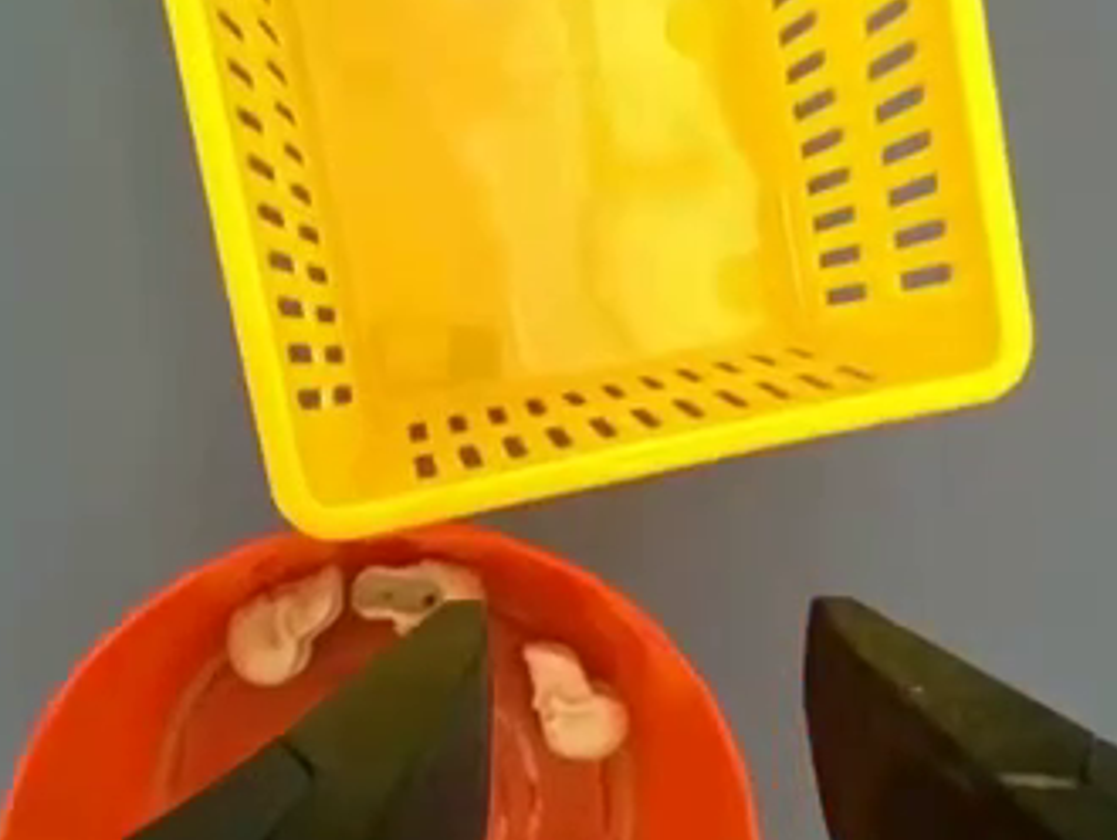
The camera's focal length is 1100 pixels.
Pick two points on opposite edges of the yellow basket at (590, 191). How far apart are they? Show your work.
Actual size ≈ 11.3 cm
Opposite edges: (211, 210), (987, 51)
Apparent size = √((987 − 211)² + (210 − 51)²) = 792 px
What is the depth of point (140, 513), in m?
0.20
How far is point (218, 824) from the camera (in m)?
0.06
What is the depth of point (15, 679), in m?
0.20
